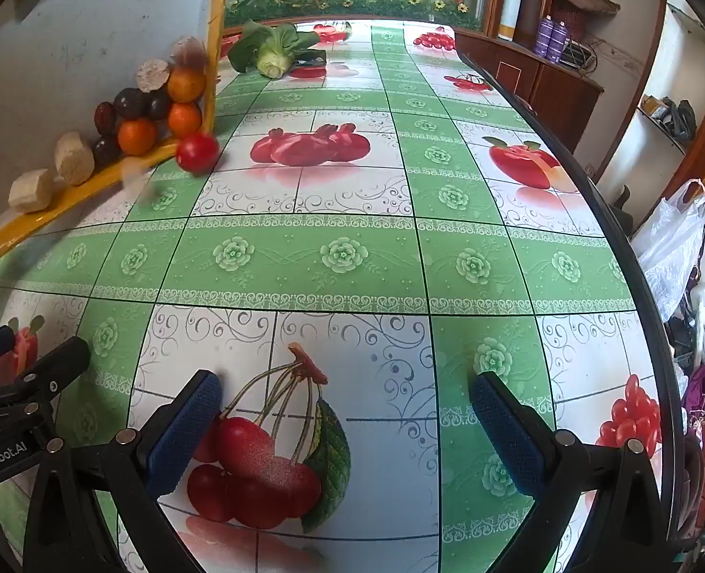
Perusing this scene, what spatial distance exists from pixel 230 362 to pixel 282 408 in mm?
30

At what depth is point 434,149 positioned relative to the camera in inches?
7.88

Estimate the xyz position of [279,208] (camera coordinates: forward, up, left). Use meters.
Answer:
(0.161, 0.044, 0.041)

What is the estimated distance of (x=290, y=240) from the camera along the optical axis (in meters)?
0.15

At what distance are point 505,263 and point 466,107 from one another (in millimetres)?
211

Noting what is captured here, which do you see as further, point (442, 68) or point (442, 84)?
point (442, 68)

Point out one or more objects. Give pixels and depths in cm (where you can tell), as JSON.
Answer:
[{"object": "red fruit", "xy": [197, 152], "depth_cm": 16.0}, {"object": "printed tablecloth", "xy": [346, 255], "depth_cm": 14.4}, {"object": "yellow-rimmed tray", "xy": [81, 187]}]

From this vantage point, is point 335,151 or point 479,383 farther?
point 335,151

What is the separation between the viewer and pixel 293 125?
21.5 centimetres

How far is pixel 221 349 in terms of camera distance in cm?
11.5

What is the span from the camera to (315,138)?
0.663ft

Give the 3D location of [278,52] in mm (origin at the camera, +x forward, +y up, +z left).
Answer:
(271, 286, 87)

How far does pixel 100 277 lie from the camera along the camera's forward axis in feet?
0.44

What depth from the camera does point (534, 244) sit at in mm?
153

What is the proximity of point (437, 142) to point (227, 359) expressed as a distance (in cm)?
20.8

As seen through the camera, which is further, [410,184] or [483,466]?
[410,184]

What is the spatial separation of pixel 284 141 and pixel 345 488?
0.22 m

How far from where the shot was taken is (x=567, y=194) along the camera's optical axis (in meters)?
0.18
